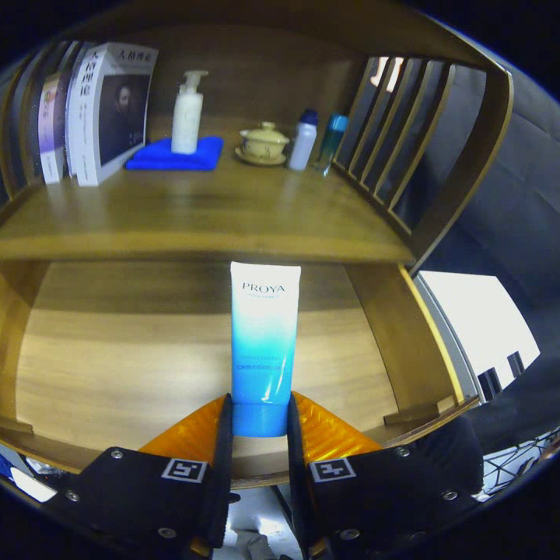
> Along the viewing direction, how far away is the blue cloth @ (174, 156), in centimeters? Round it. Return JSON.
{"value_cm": 31}
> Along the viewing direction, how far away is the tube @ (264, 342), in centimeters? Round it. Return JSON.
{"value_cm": 12}
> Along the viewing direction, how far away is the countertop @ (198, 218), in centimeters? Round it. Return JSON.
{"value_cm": 25}
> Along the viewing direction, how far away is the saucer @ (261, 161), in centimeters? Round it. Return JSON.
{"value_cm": 36}
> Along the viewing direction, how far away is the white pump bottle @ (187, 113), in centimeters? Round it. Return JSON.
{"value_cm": 28}
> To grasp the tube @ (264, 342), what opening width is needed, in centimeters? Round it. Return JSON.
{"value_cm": 3}
